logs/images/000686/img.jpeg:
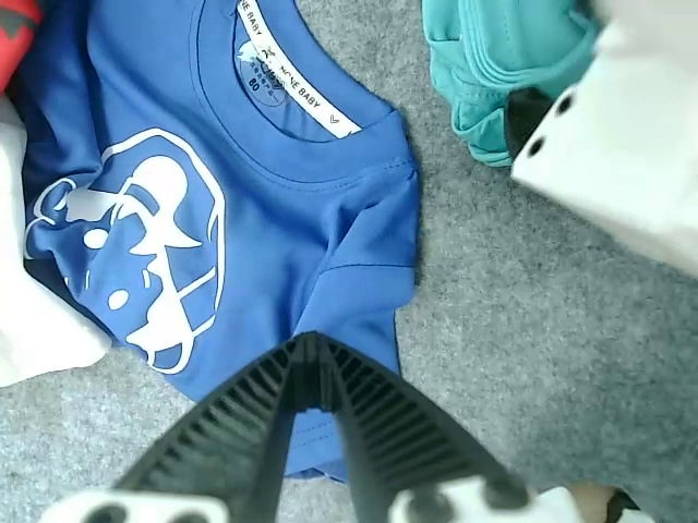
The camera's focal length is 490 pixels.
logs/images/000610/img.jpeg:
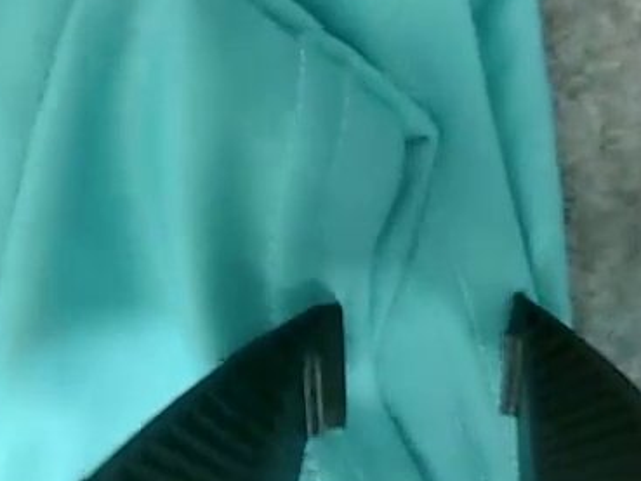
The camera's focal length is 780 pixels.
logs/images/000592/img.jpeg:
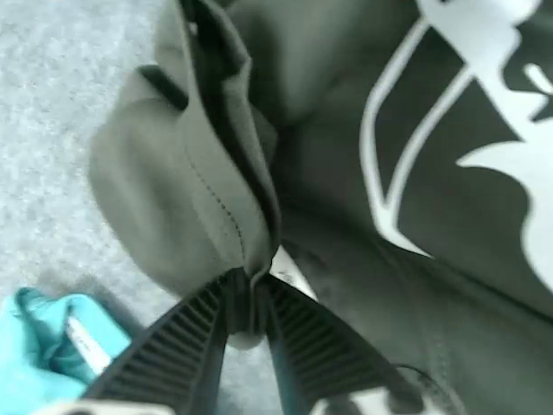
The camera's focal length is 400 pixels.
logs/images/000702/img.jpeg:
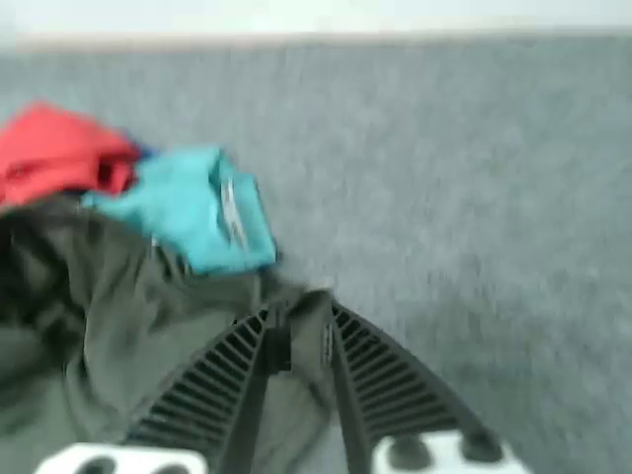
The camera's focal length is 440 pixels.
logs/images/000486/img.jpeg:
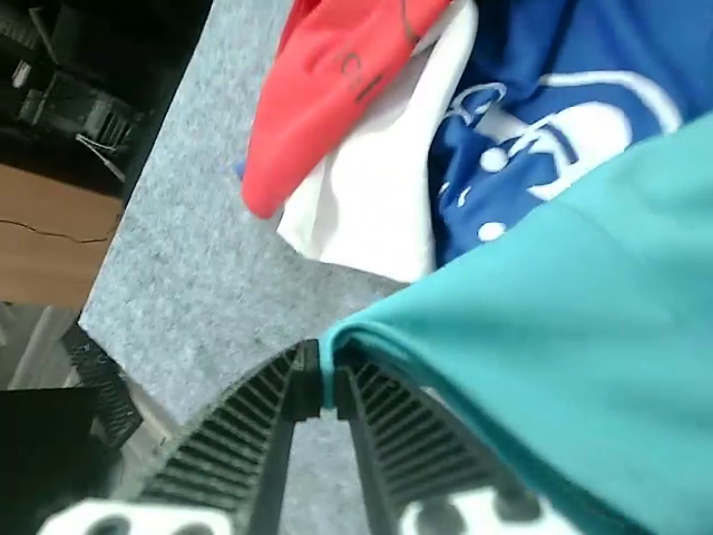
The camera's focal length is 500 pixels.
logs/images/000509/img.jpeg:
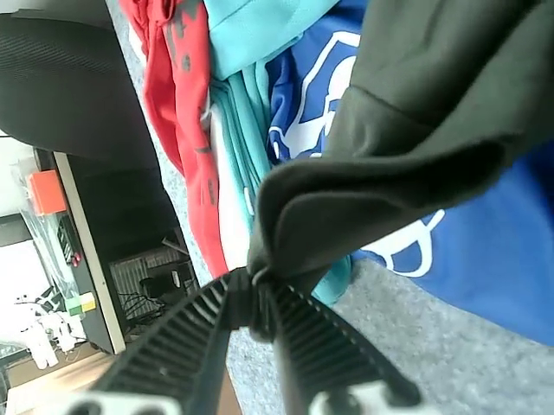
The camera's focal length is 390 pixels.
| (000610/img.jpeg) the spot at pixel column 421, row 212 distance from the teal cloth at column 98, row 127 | 1.8 in |
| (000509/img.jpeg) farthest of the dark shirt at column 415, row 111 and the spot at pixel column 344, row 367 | The dark shirt at column 415, row 111 |
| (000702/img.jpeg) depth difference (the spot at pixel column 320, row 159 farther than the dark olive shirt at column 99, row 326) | 3.9 in |
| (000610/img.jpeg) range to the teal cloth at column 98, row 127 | 4.2 in |
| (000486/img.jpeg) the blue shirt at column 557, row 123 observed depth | 9.1 in |
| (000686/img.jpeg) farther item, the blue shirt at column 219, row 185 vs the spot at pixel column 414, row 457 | The blue shirt at column 219, row 185 |
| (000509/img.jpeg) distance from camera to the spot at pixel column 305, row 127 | 9.1 in |
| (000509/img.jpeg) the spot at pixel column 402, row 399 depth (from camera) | 2.9 in |
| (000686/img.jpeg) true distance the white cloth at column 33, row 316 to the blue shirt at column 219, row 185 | 4.6 in |
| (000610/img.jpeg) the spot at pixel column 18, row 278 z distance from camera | 4.6 in |
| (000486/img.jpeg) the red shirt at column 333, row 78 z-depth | 9.7 in |
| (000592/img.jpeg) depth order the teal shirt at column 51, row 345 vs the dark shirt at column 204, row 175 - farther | The teal shirt |
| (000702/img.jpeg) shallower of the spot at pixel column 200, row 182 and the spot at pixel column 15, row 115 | The spot at pixel column 200, row 182 |
